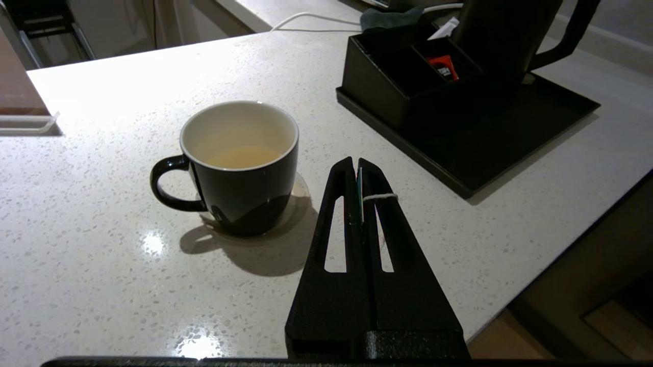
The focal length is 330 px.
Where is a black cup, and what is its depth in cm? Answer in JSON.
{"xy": [239, 126], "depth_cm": 29.2}
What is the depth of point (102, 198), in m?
0.318
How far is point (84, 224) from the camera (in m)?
0.296
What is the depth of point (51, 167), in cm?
33.9
